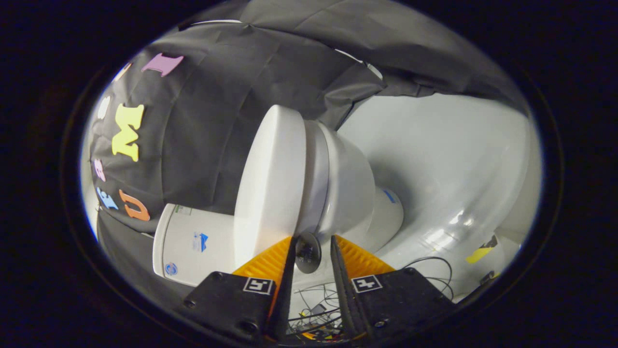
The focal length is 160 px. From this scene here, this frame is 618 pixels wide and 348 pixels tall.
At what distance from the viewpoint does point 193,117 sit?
0.596 meters

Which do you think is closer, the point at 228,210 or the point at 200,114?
the point at 200,114

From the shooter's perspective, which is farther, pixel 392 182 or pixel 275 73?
pixel 275 73

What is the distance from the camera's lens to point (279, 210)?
0.137m

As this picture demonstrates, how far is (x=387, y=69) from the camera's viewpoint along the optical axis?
52.3 centimetres

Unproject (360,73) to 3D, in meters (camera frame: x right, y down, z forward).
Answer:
(0.276, -0.684, 0.680)

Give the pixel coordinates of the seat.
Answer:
(316, 174)

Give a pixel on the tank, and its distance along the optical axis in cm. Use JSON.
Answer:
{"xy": [193, 244], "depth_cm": 32.9}

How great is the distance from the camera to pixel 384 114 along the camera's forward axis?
66.9 centimetres

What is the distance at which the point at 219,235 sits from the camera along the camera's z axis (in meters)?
0.426

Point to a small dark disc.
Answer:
[307,252]

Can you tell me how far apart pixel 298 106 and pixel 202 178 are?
79.7cm

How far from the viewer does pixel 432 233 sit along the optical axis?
0.321 metres

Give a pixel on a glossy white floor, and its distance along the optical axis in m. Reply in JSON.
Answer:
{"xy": [443, 164], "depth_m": 0.360}

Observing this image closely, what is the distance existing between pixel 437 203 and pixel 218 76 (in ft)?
3.711

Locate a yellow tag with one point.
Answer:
[478, 254]

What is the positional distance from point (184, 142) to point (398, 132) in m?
1.102

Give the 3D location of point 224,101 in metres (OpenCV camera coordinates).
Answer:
(-0.483, -0.465, 0.642)

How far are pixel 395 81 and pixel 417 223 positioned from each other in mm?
766

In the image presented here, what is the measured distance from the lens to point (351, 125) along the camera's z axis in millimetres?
885

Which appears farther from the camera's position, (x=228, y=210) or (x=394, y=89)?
(x=228, y=210)

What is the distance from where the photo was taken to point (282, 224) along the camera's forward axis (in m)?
0.138
